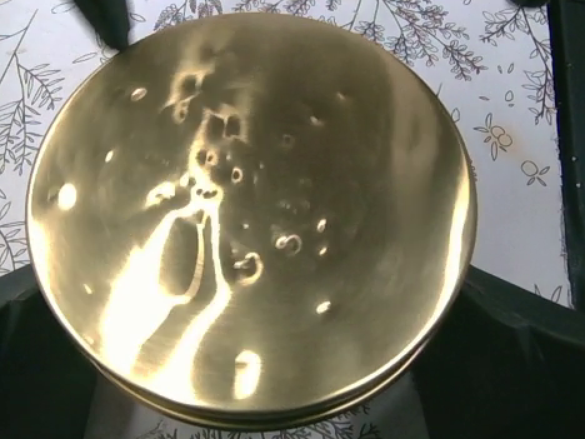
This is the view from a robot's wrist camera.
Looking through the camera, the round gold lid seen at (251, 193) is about 86 mm away.
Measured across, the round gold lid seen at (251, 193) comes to 79 mm.
